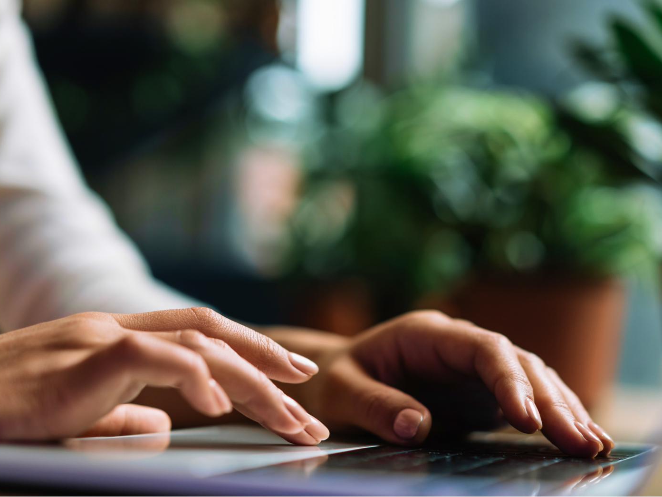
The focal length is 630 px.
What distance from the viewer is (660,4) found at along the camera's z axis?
0.72 meters

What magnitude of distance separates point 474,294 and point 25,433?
0.78 m

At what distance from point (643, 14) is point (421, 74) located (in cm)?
56

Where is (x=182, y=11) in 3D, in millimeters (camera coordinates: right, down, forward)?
(-411, -656, 1750)

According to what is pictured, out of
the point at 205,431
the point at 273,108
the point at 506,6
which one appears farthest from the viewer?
the point at 273,108

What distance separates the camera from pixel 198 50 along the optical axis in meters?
1.77

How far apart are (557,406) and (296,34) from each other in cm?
193

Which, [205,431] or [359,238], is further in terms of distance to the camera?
[359,238]

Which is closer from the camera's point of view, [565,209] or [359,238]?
[565,209]

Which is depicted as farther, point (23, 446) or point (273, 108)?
point (273, 108)

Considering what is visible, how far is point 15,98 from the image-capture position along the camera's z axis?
695 mm

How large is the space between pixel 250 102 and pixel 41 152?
4.09ft

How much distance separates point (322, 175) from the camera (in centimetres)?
152

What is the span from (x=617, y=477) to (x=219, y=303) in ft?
5.05

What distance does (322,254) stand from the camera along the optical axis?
1.53 m

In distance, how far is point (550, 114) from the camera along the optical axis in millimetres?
883

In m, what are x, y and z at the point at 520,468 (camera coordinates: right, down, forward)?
(0.08, 0.09, 0.27)

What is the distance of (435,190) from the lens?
1112 mm

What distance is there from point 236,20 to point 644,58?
1.39m

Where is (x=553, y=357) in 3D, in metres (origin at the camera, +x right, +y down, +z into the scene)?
(0.31, 0.15, 0.88)

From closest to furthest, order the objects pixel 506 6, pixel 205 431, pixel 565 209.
pixel 205 431, pixel 565 209, pixel 506 6

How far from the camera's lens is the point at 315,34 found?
6.97 ft

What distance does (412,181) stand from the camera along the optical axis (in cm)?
116
